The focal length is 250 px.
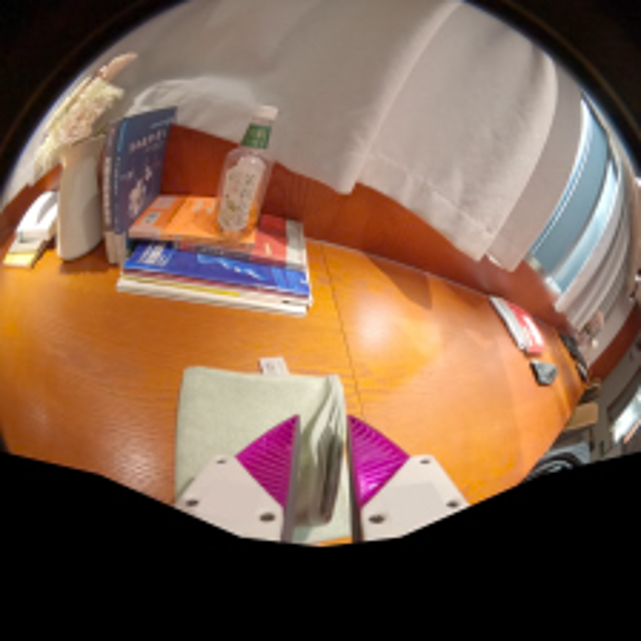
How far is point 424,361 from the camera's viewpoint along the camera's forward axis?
0.40 m

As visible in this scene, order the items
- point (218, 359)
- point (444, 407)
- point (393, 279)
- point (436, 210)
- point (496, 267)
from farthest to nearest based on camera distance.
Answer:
point (496, 267) > point (393, 279) > point (436, 210) > point (444, 407) > point (218, 359)

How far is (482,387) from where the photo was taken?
419 millimetres

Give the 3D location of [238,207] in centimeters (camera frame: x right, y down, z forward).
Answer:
(-11.0, -15.0, 29.8)

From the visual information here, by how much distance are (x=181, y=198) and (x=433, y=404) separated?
56.8cm

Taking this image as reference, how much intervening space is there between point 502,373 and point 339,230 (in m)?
0.52

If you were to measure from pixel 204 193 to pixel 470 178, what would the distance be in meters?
0.50

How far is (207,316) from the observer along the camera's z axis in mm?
306

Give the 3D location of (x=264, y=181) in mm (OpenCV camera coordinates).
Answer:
(-76, -185, 294)

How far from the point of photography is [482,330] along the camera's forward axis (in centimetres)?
57.2

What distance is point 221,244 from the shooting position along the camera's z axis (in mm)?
341

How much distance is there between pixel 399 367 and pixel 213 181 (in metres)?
0.47

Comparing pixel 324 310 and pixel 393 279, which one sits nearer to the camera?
pixel 324 310

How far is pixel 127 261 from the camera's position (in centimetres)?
27.4

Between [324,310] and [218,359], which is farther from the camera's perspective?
[324,310]

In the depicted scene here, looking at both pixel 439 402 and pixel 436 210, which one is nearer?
pixel 439 402

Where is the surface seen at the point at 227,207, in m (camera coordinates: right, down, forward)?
(-0.126, -0.152, 0.297)

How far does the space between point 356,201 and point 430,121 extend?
243 millimetres

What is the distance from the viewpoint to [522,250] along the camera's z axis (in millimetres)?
442

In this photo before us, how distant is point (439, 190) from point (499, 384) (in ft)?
1.44

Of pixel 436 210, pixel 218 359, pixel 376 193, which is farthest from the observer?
pixel 376 193

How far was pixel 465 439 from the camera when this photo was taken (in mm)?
320

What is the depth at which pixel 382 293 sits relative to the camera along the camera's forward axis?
1.605 feet
